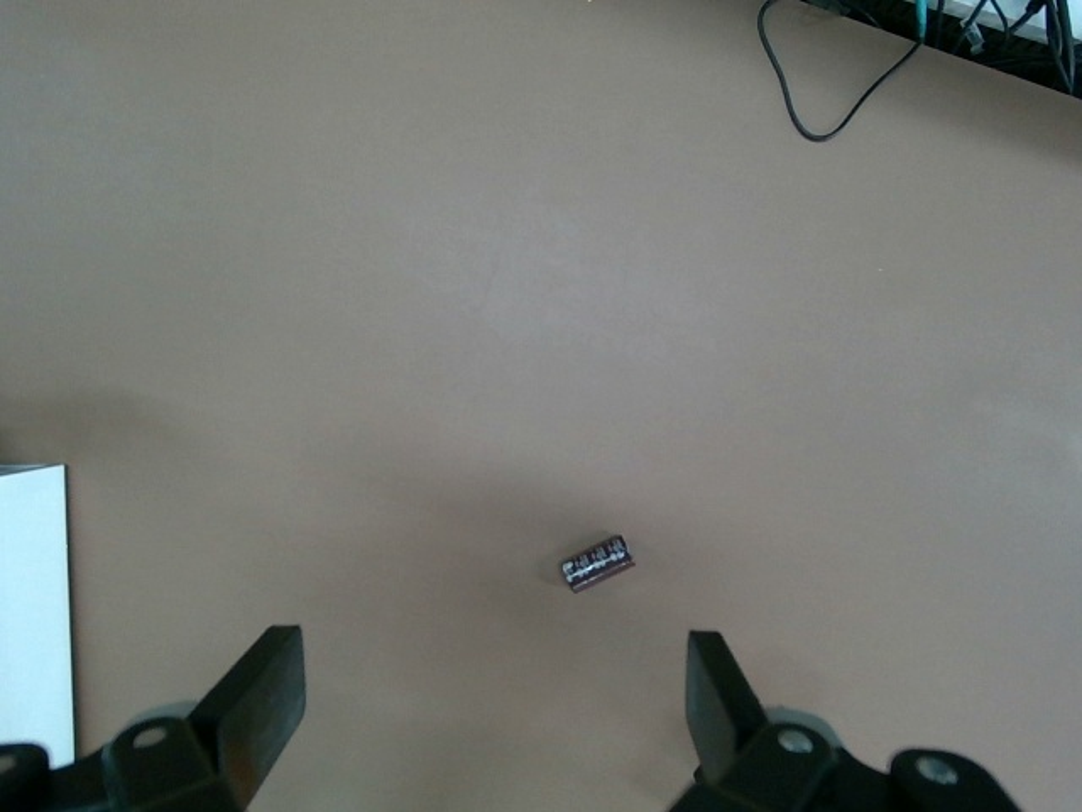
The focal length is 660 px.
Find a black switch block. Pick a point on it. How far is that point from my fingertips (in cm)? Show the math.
Where the fingertips would meet: at (502, 647), depth ≈ 16.4 cm
Black switch block: at (595, 564), depth ≈ 58.3 cm
Forward = object depth − fingertip depth = 58.3 − 16.4 = 41.9 cm
Right of the fingertips ≈ 5.6 cm
Down from the fingertips ≈ 7.9 cm
Straight-line distance = √(forward² + right² + down²) = √(41.9² + 5.6² + 7.9²) = 43.0 cm
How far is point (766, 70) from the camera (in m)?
0.577
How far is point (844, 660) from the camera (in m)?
0.612
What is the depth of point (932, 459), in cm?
59.9
